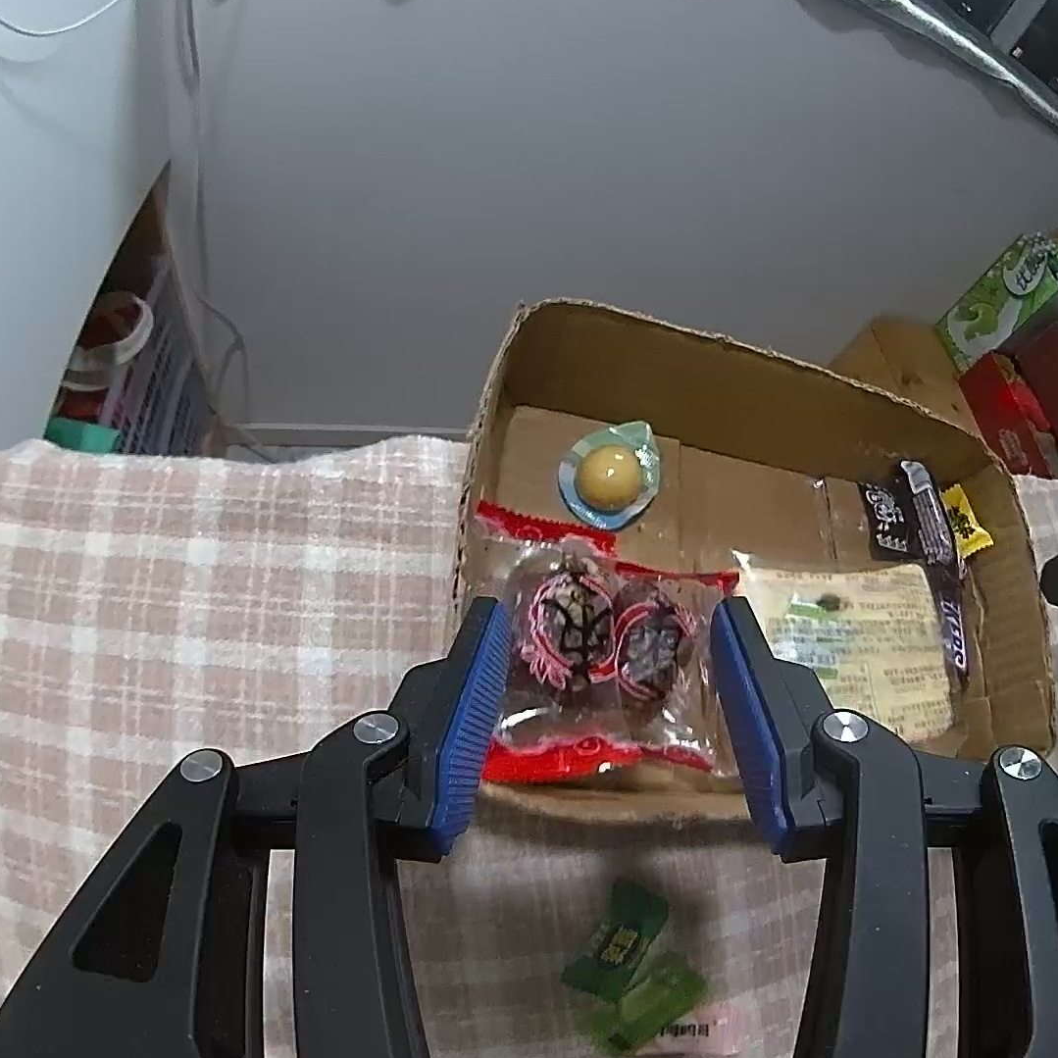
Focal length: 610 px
Of the yellow round sweet and the cardboard box at 771,440, which has the smaller depth?
The yellow round sweet, I think.
Find the depth of the green packet at 634,914. [m]
Around 0.168 m.
In the real world, how wide is the yellow round sweet in m?
Something like 0.026 m.
Any idea how far the cardboard box at 771,440 is from the yellow round sweet at 608,480 in m?
The distance is about 0.089 m.
